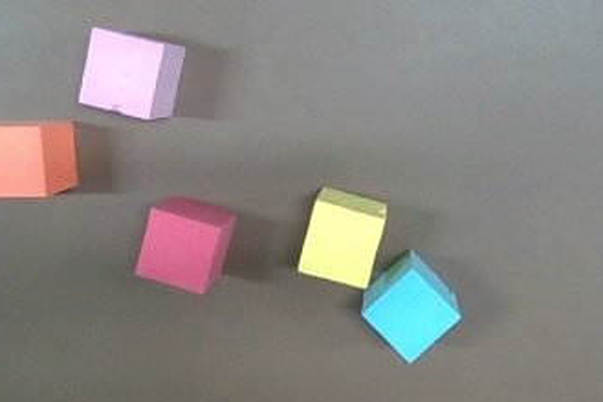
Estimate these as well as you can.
> What's the grasp width for the yellow block at (347, 226), in millimeters?
58
> Could you work out the distance between the pink block at (131, 70) and the yellow block at (347, 226), in millimeters?
212
> How broad is the pink block at (131, 70), in millimeters?
73
